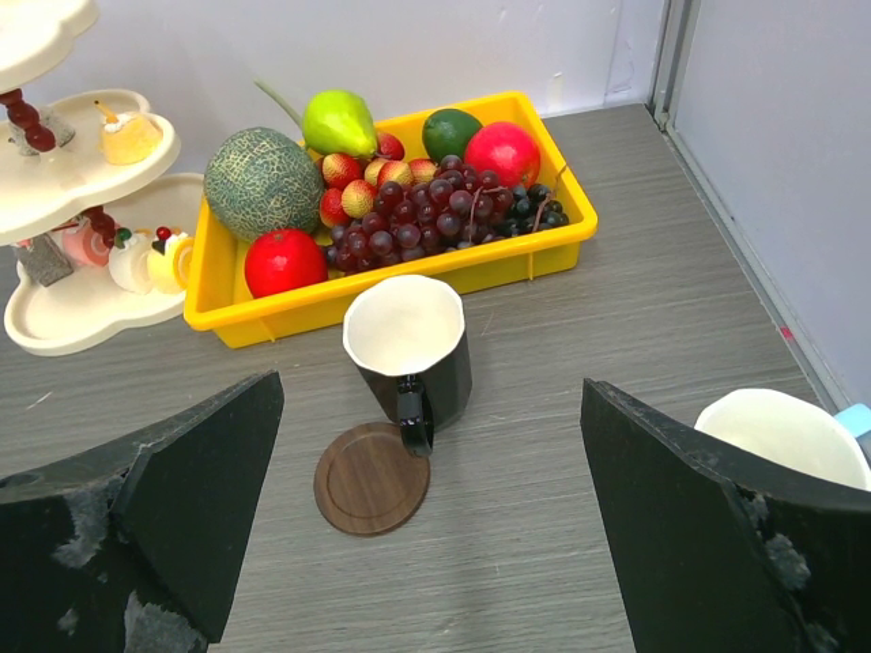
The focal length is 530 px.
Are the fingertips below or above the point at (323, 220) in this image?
The fingertips appear below the point at (323, 220) in the image.
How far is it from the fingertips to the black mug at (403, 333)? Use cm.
The black mug at (403, 333) is 23.2 centimetres away.
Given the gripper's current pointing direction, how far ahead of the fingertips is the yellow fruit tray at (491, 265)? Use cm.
Still 26.7 centimetres.
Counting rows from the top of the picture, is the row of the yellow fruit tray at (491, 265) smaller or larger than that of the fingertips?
The row number is smaller for the yellow fruit tray at (491, 265).
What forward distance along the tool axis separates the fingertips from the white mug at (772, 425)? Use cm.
6.3 centimetres in the pointing direction.
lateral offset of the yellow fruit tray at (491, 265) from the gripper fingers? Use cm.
Roughly 5.0 centimetres to the right for the yellow fruit tray at (491, 265).
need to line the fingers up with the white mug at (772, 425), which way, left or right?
Right, as far as I can tell.
